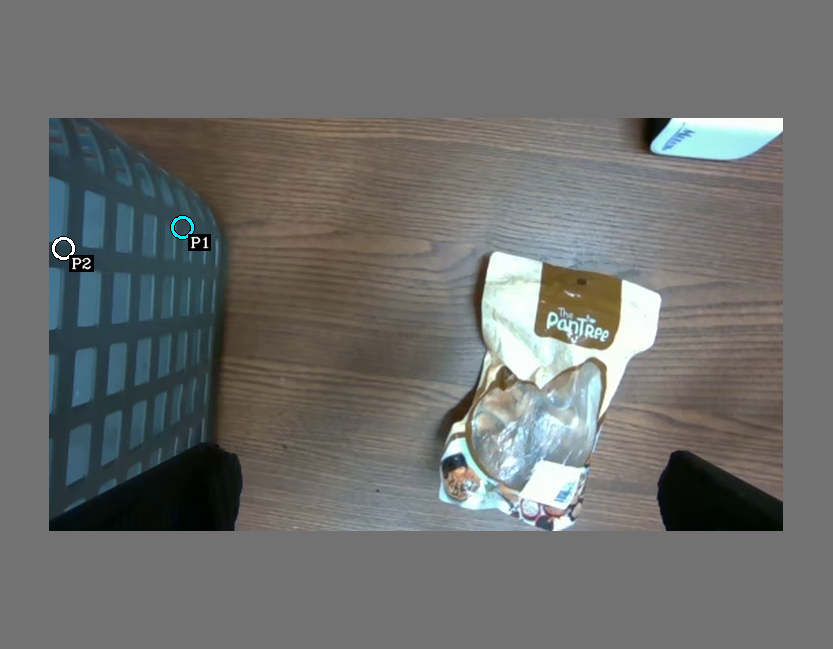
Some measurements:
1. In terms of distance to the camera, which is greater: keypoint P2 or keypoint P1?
Of the pair keypoint P2 and keypoint P1, the one farther out is keypoint P1.
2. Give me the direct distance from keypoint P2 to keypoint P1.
A straight line from keypoint P2 to keypoint P1 would be 11.0 cm long.
